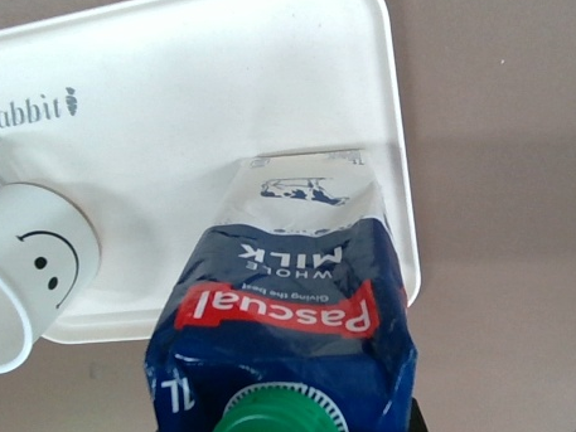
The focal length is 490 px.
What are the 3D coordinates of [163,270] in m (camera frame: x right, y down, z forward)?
(-0.088, 0.039, 0.352)

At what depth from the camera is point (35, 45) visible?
0.296 meters

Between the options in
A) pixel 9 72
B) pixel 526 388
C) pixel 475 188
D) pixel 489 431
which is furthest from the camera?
pixel 489 431

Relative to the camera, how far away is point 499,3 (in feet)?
0.791

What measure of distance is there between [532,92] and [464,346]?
0.596 ft

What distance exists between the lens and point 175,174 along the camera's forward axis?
316mm

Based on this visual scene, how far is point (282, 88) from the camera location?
27.9cm

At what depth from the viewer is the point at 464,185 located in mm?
286

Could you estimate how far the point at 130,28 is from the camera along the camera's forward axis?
28.1 cm

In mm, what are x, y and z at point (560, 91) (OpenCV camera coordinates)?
(146, -67, 253)

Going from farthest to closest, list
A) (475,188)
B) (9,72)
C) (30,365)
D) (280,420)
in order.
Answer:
(30,365) → (9,72) → (475,188) → (280,420)

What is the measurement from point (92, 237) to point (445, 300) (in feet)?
0.800

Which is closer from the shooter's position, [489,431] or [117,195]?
[117,195]

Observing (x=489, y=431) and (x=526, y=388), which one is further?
(x=489, y=431)

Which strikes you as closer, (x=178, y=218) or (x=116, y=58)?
(x=116, y=58)

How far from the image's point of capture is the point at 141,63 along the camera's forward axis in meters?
0.289

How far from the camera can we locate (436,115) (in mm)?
272

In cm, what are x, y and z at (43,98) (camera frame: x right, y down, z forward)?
(-14.7, -7.1, 31.0)

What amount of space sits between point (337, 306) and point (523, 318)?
0.238 meters

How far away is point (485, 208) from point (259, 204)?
15.7 centimetres

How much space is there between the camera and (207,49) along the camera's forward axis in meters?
0.278

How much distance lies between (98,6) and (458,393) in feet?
1.158

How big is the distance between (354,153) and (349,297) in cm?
15.5
